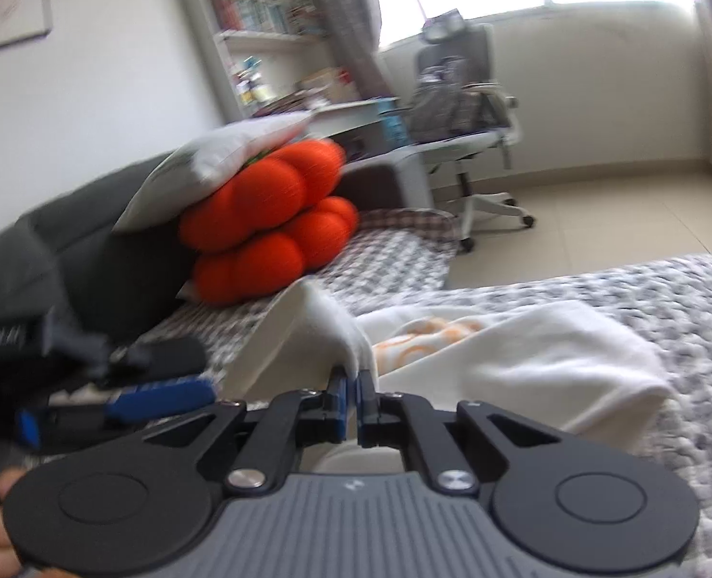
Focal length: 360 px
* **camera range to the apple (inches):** can't see any apple
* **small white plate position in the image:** small white plate not visible
